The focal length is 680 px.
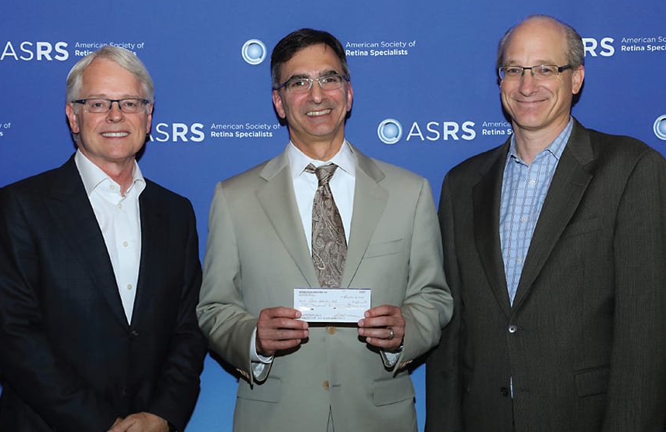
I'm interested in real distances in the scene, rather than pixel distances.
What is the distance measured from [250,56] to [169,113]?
564mm

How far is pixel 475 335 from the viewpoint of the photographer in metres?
3.03

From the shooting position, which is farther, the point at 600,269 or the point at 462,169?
the point at 462,169

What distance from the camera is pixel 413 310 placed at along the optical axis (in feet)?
9.73

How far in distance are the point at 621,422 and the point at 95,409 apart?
2.17 m

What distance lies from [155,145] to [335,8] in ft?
4.26

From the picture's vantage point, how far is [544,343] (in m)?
2.85

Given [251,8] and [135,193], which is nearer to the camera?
[135,193]

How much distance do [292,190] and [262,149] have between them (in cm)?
87

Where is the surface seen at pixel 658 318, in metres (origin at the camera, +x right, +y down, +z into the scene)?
(1.33, 0.42, 2.74)

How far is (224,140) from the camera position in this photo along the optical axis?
390 cm

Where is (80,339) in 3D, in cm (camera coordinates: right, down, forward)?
(-110, 54, 295)

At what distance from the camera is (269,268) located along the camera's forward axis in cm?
302

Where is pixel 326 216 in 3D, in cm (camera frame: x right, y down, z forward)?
(-3, 0, 305)

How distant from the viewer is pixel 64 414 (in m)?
2.80

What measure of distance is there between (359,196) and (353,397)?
0.90 m

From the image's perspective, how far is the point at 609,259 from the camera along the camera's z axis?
9.24 ft

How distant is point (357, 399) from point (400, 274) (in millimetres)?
586

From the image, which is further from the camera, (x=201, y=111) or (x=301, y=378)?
(x=201, y=111)

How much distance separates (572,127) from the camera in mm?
3064

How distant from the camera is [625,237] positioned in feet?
9.09
